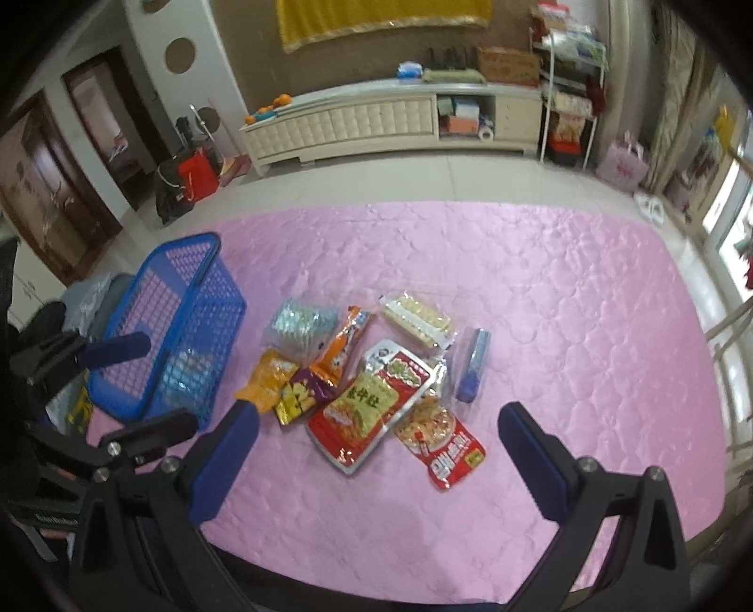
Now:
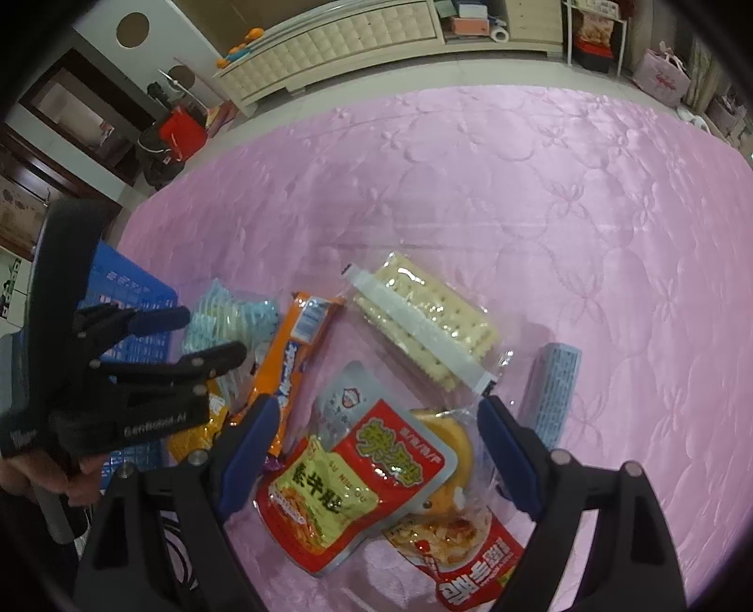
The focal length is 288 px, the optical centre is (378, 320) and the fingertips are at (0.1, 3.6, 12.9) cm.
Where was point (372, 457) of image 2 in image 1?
[396, 376]
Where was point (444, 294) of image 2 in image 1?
[429, 311]
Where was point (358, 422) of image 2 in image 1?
[388, 361]
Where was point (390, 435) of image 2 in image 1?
[404, 365]
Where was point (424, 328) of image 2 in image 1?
[420, 323]
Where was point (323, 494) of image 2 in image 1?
[368, 398]
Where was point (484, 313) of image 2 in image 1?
[447, 319]
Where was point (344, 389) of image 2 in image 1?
[379, 349]
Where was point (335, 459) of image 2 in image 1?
[376, 378]
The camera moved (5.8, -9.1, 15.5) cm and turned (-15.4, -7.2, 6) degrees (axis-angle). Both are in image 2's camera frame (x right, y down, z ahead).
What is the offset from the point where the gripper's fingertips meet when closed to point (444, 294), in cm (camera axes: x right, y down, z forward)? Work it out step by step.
Same point in image 1: (429, 311)
Lens distortion: small
With the camera's turn undone = (429, 311) rotated by (15.4, 7.2, -6) degrees = (465, 221)
Parallax in y = 221 - 294 = -73 px
Pixels from centre = 221 - 320 = -99 px
Depth = (focal length × move down - pixels from centre × move ahead) / parallax = (288 × (-9.1) - (-99) × 15.5) / (-73) = (-2620.8 - (-1534.5)) / (-73) = -1086.3 / (-73) = 14.9 cm
Right of the camera = (x - centre x) × depth / focal length = (444 - 378) × 14.9 / 288 = 3.4 cm
Down from the camera = (y - centre y) × depth / focal length = (294 - 320) × 14.9 / 288 = -1.3 cm
From the fingertips = (right, down, depth) - fingertips = (3.4, -1.3, 14.9) - (0.1, 3.6, 12.9) = (3.3, -4.9, 2.0) cm
Between the fingers? no
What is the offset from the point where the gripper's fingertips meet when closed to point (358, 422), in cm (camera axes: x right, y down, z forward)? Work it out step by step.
Same point in image 1: (388, 361)
Lens distortion: small
With the camera's turn undone = (388, 361) rotated by (15.4, 7.2, -6) degrees = (425, 280)
Parallax in y = 280 - 422 = -142 px
Pixels from centre = 280 - 320 = -40 px
Depth = (focal length × move down - pixels from centre × move ahead) / parallax = (288 × (-9.1) - (-40) × 15.5) / (-142) = (-2620.8 - (-620)) / (-142) = -2000.8 / (-142) = 14.1 cm
Right of the camera ≈ -1.0 cm
Down from the camera ≈ 5.2 cm
From the fingertips = (right, down, depth) - fingertips = (-1.0, 5.2, 14.1) - (0.1, 3.6, 12.9) = (-1.1, 1.6, 1.2) cm
Between the fingers? no
